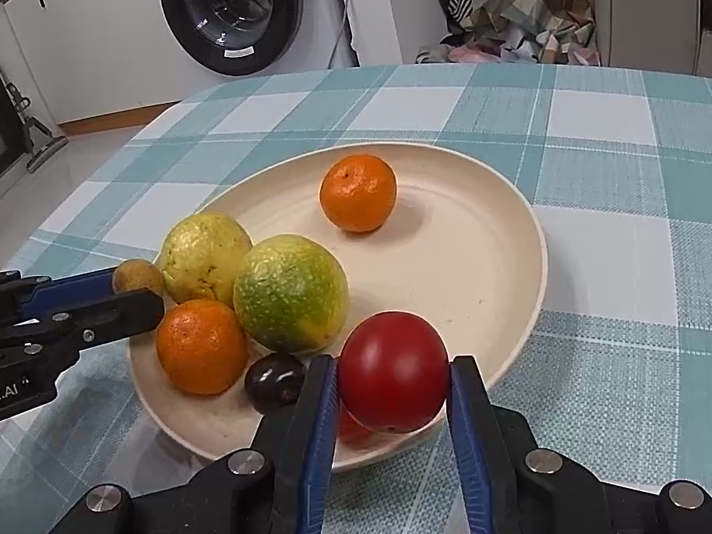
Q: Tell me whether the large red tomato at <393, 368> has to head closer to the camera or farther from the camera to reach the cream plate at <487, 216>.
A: farther
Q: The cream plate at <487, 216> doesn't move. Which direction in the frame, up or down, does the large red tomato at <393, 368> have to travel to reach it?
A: up
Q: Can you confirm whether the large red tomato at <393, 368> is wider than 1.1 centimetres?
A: Yes.
